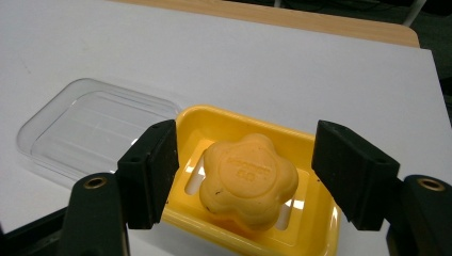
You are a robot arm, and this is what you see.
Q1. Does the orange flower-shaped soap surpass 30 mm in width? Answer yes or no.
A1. yes

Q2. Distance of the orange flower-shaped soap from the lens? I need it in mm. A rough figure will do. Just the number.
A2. 141

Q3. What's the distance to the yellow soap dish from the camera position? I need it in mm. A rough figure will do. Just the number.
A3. 141

